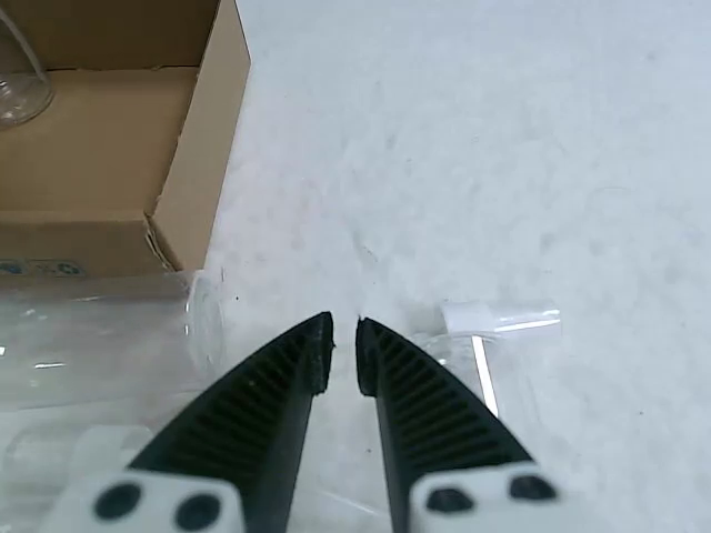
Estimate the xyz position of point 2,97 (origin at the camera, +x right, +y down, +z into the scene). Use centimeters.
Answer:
(-21.1, -9.9, 29.0)

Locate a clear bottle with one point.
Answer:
(19, 83)

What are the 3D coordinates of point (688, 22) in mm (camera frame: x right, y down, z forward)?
(217, -165, 336)

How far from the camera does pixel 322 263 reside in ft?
0.740

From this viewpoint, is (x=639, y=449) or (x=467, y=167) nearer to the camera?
(x=639, y=449)

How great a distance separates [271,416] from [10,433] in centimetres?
14.9

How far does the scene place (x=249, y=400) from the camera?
10.0cm

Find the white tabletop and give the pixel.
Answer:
[500,134]

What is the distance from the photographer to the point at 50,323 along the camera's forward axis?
0.211 m

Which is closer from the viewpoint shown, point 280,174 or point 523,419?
point 523,419

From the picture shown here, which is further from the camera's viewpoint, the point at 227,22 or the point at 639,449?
the point at 227,22

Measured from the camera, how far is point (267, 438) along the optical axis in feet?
0.295

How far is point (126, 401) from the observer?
193mm

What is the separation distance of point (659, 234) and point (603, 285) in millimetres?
43

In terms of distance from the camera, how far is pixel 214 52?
9.37 inches

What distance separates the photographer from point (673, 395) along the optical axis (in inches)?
7.53

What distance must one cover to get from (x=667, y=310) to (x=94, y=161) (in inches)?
11.20

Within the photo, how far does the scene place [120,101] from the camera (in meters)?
0.288

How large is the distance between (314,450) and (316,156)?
151 mm
